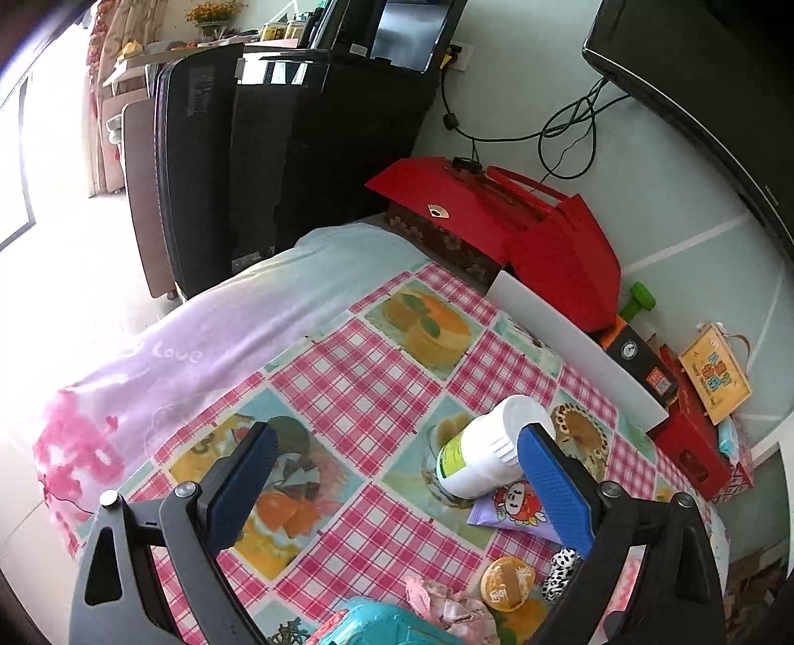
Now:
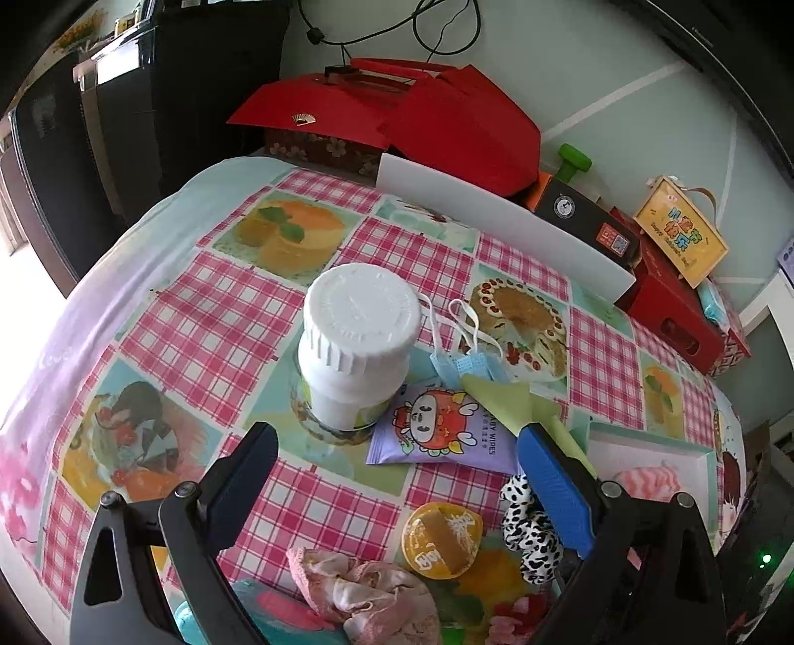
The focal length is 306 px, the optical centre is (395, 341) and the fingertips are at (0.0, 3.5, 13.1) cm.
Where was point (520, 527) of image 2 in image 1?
[562, 583]
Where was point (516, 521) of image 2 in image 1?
[559, 579]
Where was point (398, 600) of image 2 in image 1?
[482, 617]
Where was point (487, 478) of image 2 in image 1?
[539, 548]
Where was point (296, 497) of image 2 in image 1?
[414, 539]
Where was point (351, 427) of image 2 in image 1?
[469, 496]
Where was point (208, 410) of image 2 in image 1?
[353, 459]
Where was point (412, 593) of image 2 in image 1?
[485, 616]
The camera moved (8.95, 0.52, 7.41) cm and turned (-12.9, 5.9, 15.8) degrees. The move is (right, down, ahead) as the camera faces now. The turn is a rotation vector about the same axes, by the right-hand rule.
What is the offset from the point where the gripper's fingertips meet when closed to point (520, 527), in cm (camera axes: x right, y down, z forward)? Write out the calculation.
In image 1: (562, 583)
Lens distortion: too large to triangulate
Estimated depth ~ 14.9 cm
Right of the camera ~ 7.5 cm
Down from the camera ~ 11.3 cm
Offset = (right, down, depth) - fingertips = (7.5, 11.3, 14.9) - (0.0, 3.5, 13.1) = (7.5, 7.8, 1.8) cm
Would the fingertips close on that exact spot? no
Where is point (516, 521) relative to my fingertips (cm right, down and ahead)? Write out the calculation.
In image 1: (559, 579)
Lens distortion: too large to triangulate
Estimated depth ~ 15.4 cm
Right of the camera ~ 7.4 cm
Down from the camera ~ 11.1 cm
Offset = (right, down, depth) - fingertips = (7.4, 11.1, 15.4) - (0.0, 3.5, 13.1) = (7.4, 7.6, 2.3) cm
Would the fingertips close on that exact spot? no
